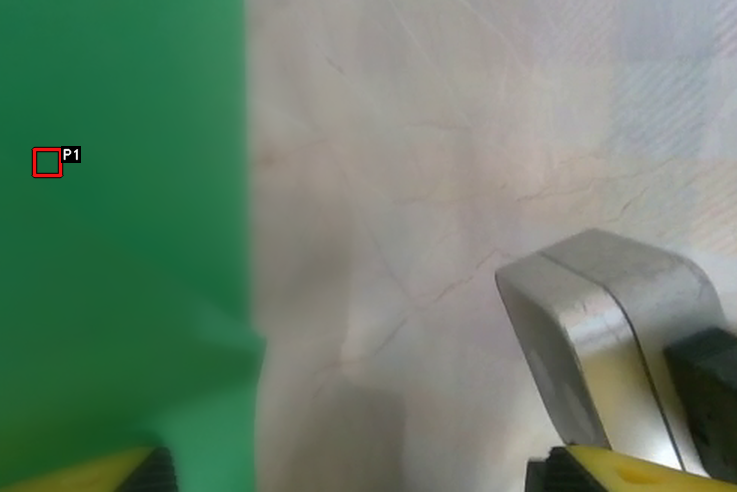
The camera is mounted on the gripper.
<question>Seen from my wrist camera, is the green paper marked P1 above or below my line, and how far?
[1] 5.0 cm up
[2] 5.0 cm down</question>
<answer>[1] 5.0 cm up</answer>
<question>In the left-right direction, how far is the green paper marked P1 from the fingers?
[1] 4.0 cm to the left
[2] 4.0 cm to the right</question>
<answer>[1] 4.0 cm to the left</answer>
